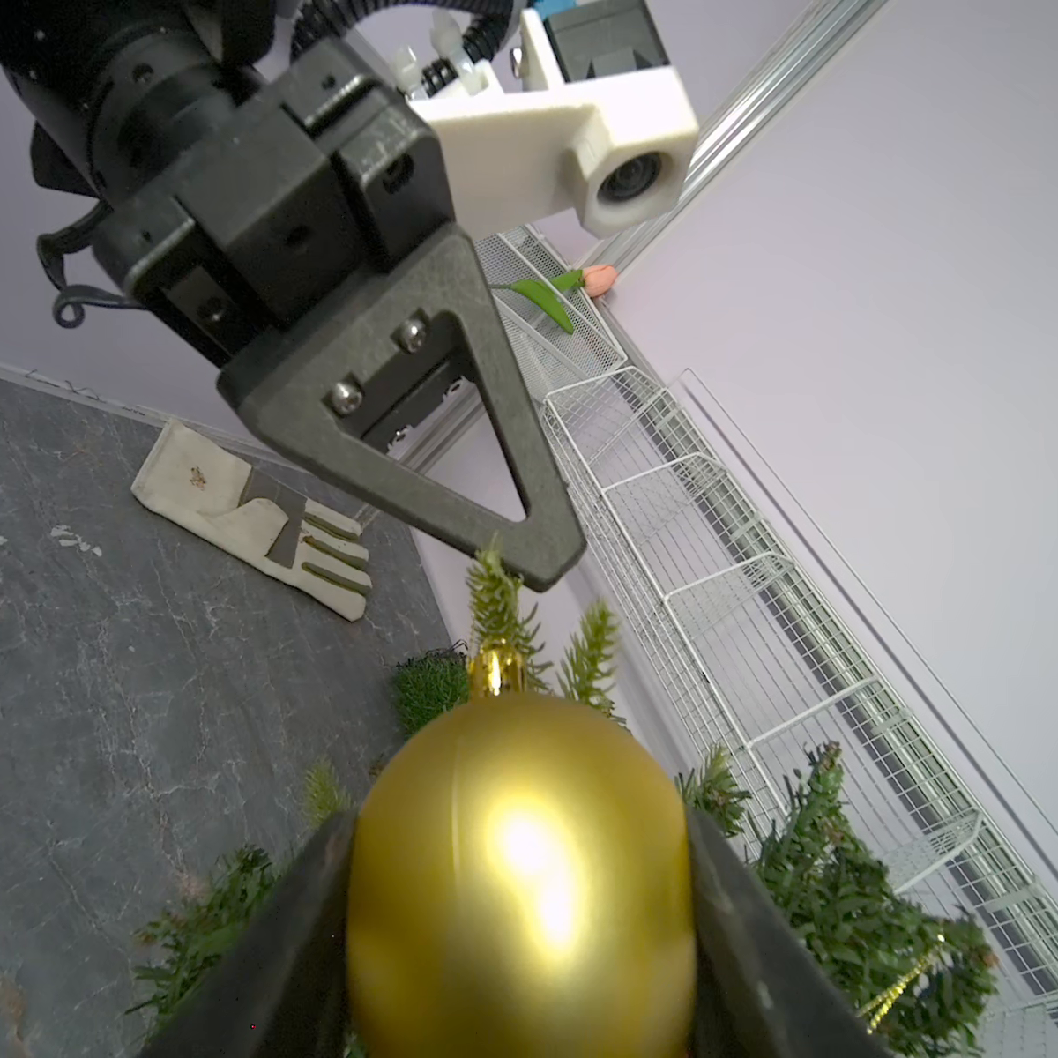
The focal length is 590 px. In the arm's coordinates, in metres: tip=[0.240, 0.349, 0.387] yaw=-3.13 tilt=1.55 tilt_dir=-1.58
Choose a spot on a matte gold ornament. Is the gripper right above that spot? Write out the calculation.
Matte gold ornament: at (517, 880)
Going straight down, the gripper lands at: (511, 852)
Error right in the picture ≈ -0.012 m
Error up in the picture ≈ -0.017 m
Picture right, in the arm's axes = (cos(yaw), sin(yaw)) = (cos(-3.13), sin(-3.13)) = (-1.000, -0.012)
Picture up, in the arm's axes = (-sin(yaw), cos(yaw)) = (0.012, -1.000)
Move = error right * picture right + error up * picture up = -0.012 * (-1.000, -0.012) + (-0.017) * (0.012, -1.000) = (0.012, 0.017) m
New position = tip + move = (0.240, 0.349) + (0.012, 0.017) = (0.252, 0.366) m
Length of the move = sqrt(0.012^2 + 0.017^2) = 0.021 m
Lined up (within 0.02 m)? 0.021 >= 0.02, so no
